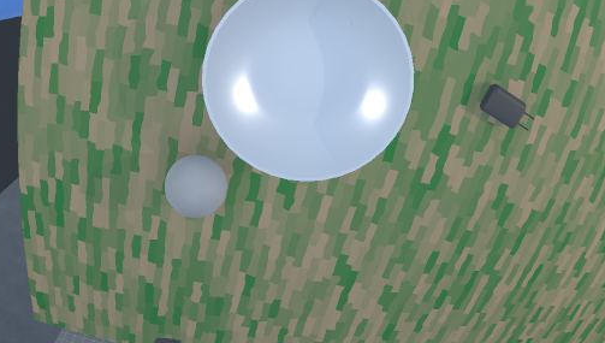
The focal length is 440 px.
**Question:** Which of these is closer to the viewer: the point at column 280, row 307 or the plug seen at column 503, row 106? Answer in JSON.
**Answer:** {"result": "plug seen at column 503, row 106"}

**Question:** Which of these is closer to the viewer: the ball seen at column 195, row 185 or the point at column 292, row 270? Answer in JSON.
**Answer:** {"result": "ball seen at column 195, row 185"}

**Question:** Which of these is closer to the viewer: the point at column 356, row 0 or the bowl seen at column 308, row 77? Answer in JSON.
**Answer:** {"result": "point at column 356, row 0"}

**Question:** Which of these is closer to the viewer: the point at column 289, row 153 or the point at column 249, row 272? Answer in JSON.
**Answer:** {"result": "point at column 289, row 153"}

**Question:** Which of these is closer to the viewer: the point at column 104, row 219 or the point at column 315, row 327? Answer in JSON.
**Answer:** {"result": "point at column 104, row 219"}

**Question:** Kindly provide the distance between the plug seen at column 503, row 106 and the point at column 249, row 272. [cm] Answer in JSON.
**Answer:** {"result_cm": 31.1}

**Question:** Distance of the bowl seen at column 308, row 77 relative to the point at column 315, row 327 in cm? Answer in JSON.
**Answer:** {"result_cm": 29.6}

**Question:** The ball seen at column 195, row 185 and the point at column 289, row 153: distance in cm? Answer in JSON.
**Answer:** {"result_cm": 8.6}

